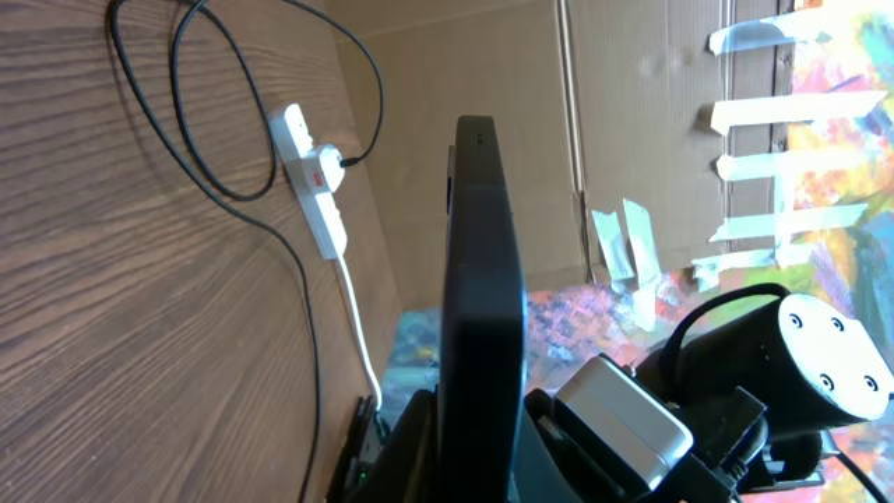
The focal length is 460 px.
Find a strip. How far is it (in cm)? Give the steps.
Location: (830, 217)
Endpoints: (717, 230), (860, 214)
Size in pixels = sqrt((860 - 717)^2 + (230 - 214)^2) = 144 px
Real size: about 32.8 cm
Depth = focal length * real size / size in pixels = 460 * 32.8 / 144 = 104.8 cm
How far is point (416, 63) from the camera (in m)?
0.920
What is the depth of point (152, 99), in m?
0.339
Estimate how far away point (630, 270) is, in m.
1.088
